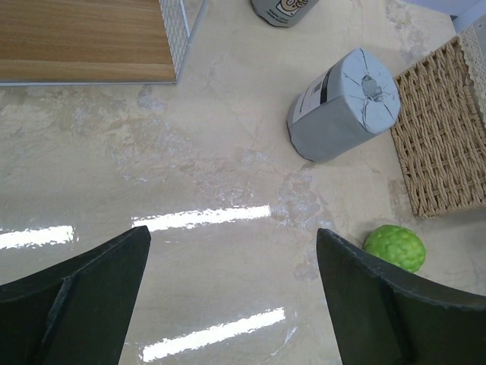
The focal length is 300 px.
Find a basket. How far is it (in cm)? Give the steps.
Pixel: (444, 137)
Opposite edges: (419, 62), (459, 208)
Span in pixels = sqrt((459 - 419)**2 + (208 - 62)**2) = 151 px
Actual span ~ 23.8 cm
Distance = focal length * actual span / span in pixels = 300 * 23.8 / 151 = 47.3 cm
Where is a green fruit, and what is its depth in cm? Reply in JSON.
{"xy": [395, 246], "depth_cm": 38.4}
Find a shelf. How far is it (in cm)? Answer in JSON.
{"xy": [84, 39], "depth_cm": 32.8}
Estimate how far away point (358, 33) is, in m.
0.562
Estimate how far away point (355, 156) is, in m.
0.476
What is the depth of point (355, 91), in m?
0.342
